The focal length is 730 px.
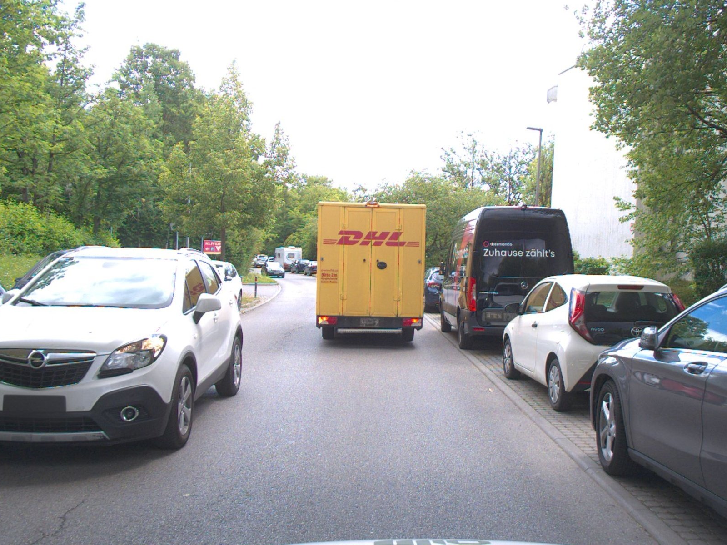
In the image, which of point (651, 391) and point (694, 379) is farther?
point (651, 391)

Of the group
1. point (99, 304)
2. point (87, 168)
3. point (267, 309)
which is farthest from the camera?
point (87, 168)

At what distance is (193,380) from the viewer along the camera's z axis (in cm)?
638

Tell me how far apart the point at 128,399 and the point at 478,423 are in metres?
3.47

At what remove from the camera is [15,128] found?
2359 centimetres

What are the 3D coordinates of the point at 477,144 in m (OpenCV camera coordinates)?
(10.15, -10.85, 64.63)

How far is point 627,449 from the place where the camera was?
5323 millimetres

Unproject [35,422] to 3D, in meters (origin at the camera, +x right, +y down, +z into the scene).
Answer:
(-2.58, 1.12, 5.89)

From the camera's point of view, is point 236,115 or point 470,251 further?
point 236,115

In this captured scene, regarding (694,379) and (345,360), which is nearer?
(694,379)

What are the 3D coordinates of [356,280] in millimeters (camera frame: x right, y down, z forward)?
(-127, 142, 13831)

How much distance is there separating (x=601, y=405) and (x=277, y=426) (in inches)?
121

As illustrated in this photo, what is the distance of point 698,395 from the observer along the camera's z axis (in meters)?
4.15

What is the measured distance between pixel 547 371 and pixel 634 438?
130 inches

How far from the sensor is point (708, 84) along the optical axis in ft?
38.0

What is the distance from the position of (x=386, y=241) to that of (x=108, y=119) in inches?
735

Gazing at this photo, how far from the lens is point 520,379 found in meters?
10.2

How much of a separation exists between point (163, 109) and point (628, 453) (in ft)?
139

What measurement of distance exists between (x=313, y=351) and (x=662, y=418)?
922 centimetres

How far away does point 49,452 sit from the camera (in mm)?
5937

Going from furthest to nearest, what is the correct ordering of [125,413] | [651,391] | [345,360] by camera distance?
[345,360] → [125,413] → [651,391]

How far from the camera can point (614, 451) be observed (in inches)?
218

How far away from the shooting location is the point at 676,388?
14.5 ft
